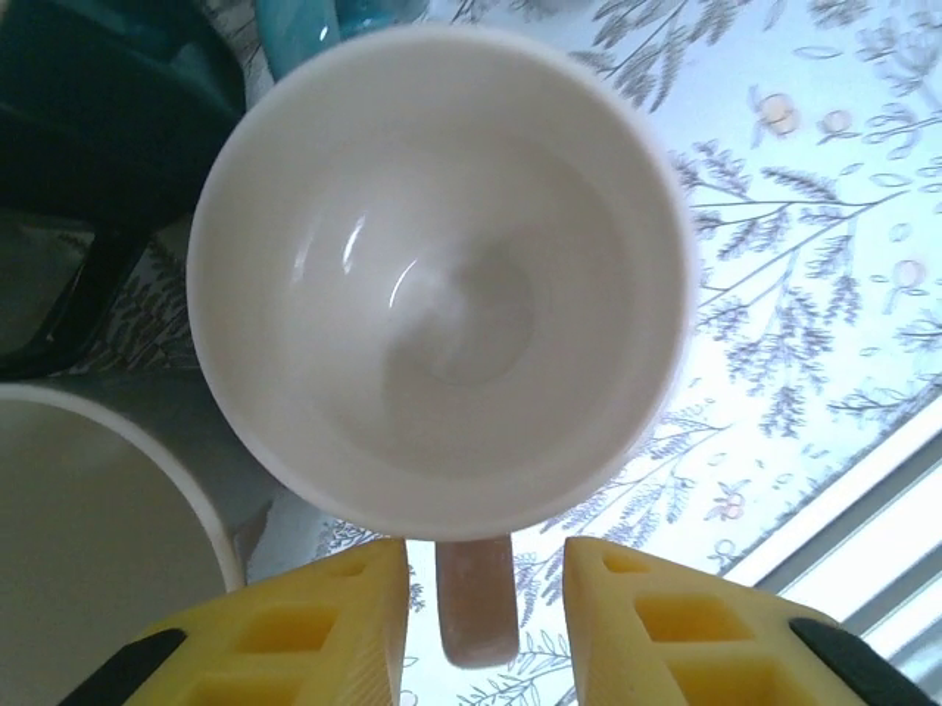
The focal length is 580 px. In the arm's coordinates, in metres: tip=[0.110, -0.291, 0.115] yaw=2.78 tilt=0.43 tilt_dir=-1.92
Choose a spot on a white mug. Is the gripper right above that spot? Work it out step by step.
White mug: pixel (439, 268)
Where the gripper would land: (487, 448)
Offset right in the picture: about -0.011 m
Offset up in the picture: about 0.055 m
Picture right, in the arm's axes = (cos(yaw), sin(yaw)) = (cos(2.78), sin(2.78)) = (-0.935, 0.354)
Picture up, in the arm's axes = (-sin(yaw), cos(yaw)) = (-0.354, -0.935)
Move = offset right * picture right + offset up * picture up = -0.011 * (-0.935, 0.354) + 0.055 * (-0.354, -0.935) = (-0.009, -0.055) m
New position = tip + move = (0.110, -0.291) + (-0.009, -0.055) = (0.101, -0.346) m
Length of the move = sqrt((-0.009)^2 + (-0.055)^2) = 0.056 m
Lined up (within 0.02 m)? 0.056 >= 0.02, so no
